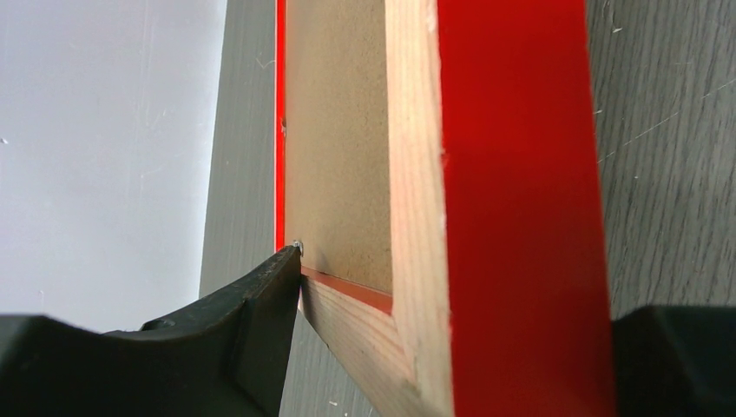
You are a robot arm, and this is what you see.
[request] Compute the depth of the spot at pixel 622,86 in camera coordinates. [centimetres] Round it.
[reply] Estimated at 16 centimetres.
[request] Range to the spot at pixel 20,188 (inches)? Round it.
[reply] 18 inches from the camera.
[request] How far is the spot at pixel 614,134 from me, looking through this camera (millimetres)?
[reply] Approximately 158 millimetres.
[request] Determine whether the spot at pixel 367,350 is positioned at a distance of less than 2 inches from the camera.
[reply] No
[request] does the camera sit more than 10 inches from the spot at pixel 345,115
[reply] No
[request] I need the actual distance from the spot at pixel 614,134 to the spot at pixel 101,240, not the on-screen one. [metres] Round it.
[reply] The distance is about 0.61 metres.
